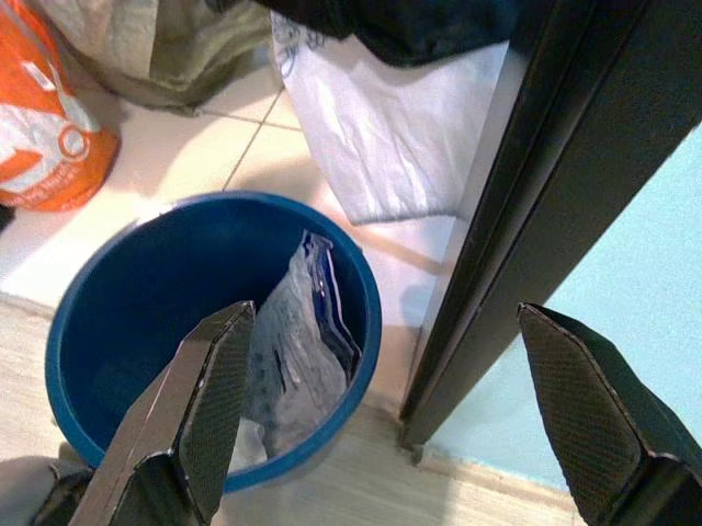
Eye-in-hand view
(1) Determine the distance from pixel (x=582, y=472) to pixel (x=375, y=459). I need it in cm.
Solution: Approximately 58.1 centimeters
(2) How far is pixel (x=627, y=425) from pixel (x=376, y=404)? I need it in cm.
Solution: Approximately 60.9 centimeters
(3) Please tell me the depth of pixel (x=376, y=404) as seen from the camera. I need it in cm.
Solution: Approximately 65.0 centimeters
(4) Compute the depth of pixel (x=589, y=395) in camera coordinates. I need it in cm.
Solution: Approximately 8.2 centimeters
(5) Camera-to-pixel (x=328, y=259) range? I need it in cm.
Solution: Approximately 45.8 centimeters
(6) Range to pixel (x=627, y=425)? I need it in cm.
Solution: Approximately 7.1 centimeters
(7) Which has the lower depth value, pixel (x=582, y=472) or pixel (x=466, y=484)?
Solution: Pixel (x=582, y=472)
